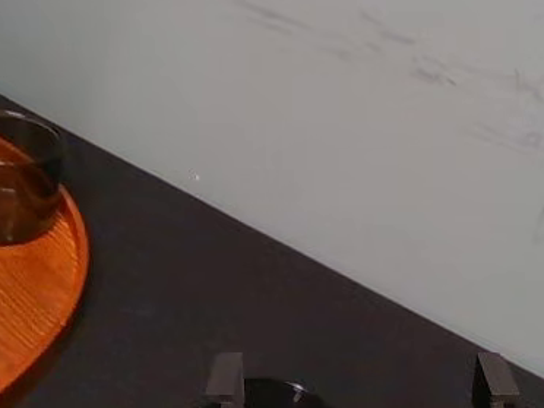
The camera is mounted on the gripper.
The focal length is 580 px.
Check whether the surface at (155,8) lies at a greater depth than the surface at (129,354).
1. No
2. Yes
2.
What's the range from the camera to the surface at (98,177)?
1. 124.2 cm
2. 47.6 cm
3. 200.7 cm
4. 76.9 cm
2.
From where the camera sits, does the surface at (110,370) lie nearer than the surface at (514,363)?
1. Yes
2. No
1.
How far does the camera sit from the surface at (258,28)?
1. 30.4 cm
2. 42.9 cm
2.
If I'm looking through this camera, how far away is the surface at (252,27)?
1. 19.0 cm
2. 43.1 cm
3. 28.7 cm
4. 12.7 cm
2.
Kindly provide the distance between the surface at (252,27) and the surface at (514,363).
1. 31.8 cm
2. 14.8 cm
1.
